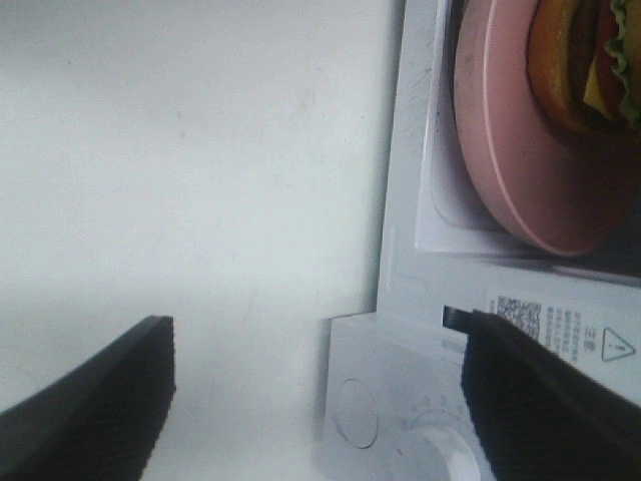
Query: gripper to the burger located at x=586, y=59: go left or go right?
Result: Right
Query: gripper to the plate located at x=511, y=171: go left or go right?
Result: Right
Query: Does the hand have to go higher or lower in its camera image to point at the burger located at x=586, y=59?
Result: Up
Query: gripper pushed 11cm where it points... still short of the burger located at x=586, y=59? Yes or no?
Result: Yes
